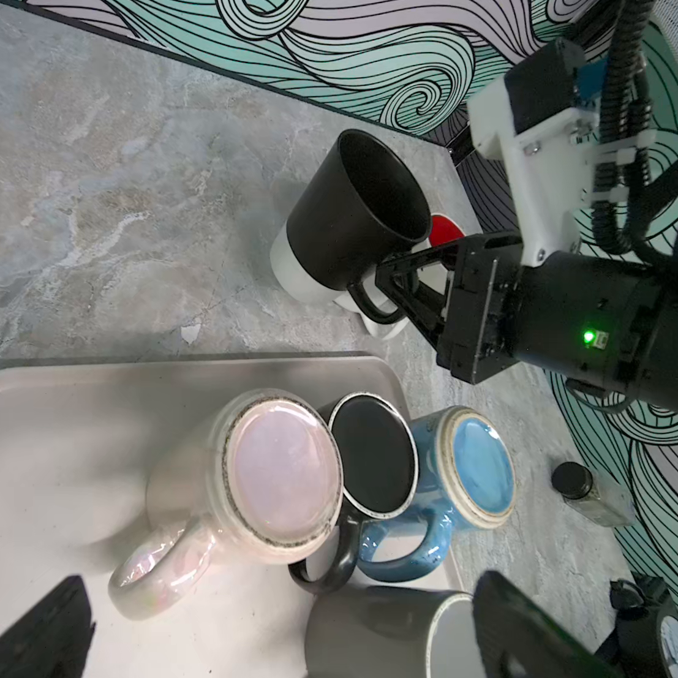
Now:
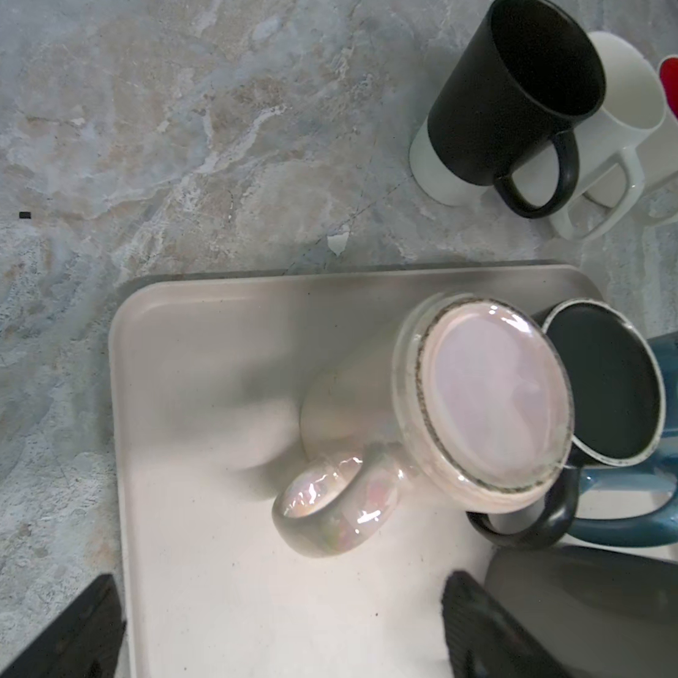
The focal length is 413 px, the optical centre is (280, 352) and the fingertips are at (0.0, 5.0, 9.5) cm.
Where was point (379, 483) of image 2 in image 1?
[195, 549]
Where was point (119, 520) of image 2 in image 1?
out of view
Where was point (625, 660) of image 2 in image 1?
[390, 674]
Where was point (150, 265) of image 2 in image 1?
[3, 349]
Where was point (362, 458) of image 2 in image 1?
[184, 527]
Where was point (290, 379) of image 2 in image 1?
[139, 457]
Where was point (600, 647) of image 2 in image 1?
[378, 667]
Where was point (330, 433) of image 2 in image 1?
[168, 505]
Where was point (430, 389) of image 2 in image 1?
[233, 469]
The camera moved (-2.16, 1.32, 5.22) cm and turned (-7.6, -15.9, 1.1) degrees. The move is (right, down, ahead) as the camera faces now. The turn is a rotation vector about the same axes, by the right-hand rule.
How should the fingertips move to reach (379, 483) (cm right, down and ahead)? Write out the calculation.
Same point in image 1: (195, 549)
Lens distortion: small
Corrected for the turn = (195, 549) rotated by (7.6, 15.9, -1.1) degrees = (315, 483)
Disparity in x = 315 - 379 = -64 px
Pixels from centre = 315 - 280 = 35 px
Depth = (focal length * move right - pixels from centre * move ahead) / disparity = (413 * (-2.16) - 35 * 5.22) / (-64) = (-892.08 - 182.7) / (-64) = -1074.78 / (-64) = 16.8 cm
Right of the camera ≈ 4.0 cm
Down from the camera ≈ 5.0 cm
From the fingertips = (right, down, depth) - fingertips = (4.0, 5.0, 16.8) - (0.0, 5.0, 9.5) = (4.0, 0.0, 7.3) cm
Is that point where the fingertips would close? no
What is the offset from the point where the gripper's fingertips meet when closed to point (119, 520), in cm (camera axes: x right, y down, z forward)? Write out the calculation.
Same point in image 1: out of view, so can't triangulate
Estimated depth ≈ 22.0 cm
Right of the camera ≈ -8.6 cm
Down from the camera ≈ 8.4 cm
From the fingertips = (right, down, depth) - fingertips = (-8.6, 8.4, 22.0) - (0.0, 5.0, 9.5) = (-8.6, 3.4, 12.5) cm
Is that point where the fingertips would close? no
